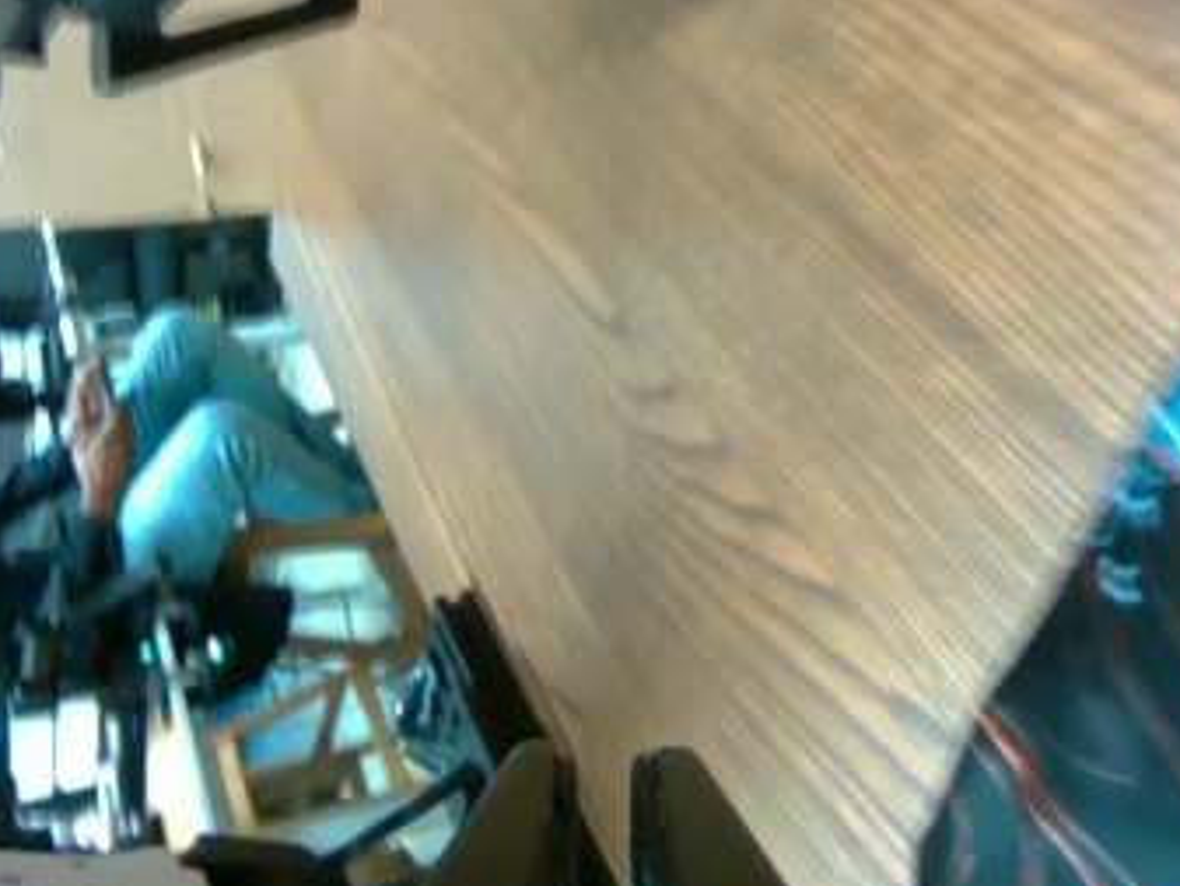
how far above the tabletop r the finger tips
about 16.1 cm
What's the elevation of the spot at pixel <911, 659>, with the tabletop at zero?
about 0.0 cm
